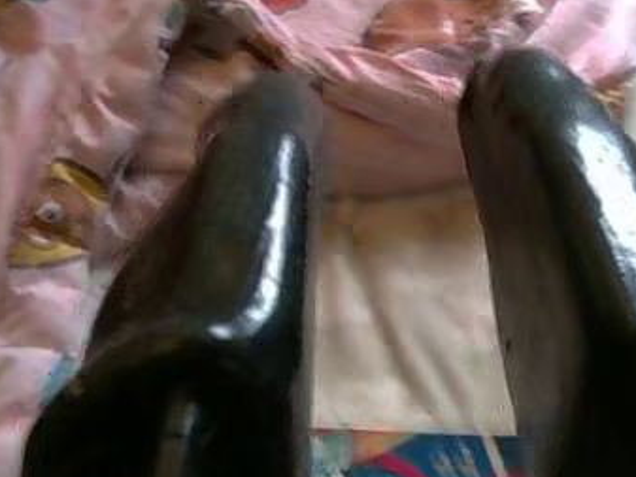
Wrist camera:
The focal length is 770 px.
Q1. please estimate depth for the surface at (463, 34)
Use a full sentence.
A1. In this image, the depth of the surface at (463, 34) is roughly 0.60 m.

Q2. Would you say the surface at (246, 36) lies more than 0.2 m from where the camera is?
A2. Yes

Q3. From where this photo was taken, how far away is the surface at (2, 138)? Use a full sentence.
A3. The camera's distance to the surface at (2, 138) comes out to 0.49 m.

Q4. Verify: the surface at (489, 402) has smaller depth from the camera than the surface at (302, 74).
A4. Yes

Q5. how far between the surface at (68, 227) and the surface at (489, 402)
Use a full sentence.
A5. The estimated distance from the surface at (489, 402) to the surface at (68, 227) is 0.26 m.

